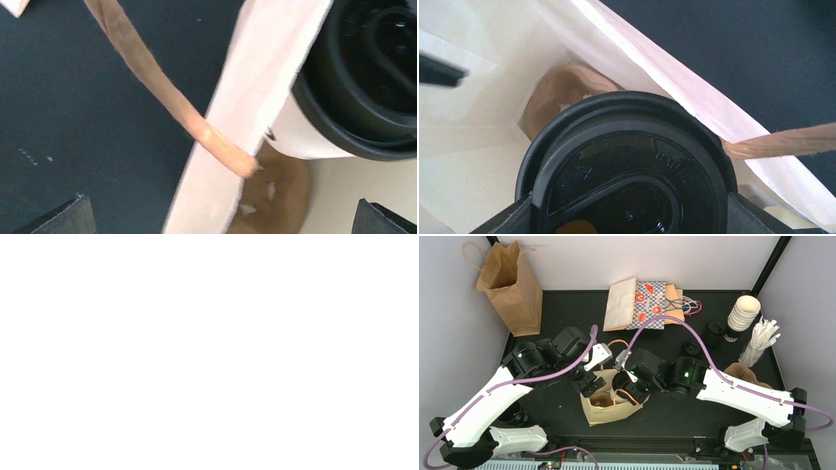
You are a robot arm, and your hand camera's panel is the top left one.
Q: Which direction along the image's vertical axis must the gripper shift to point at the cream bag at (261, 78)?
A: Up
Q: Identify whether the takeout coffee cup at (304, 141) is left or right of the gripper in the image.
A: Right
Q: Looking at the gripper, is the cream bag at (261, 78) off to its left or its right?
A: Right
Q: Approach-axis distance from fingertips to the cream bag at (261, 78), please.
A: Approx. 1.6 in
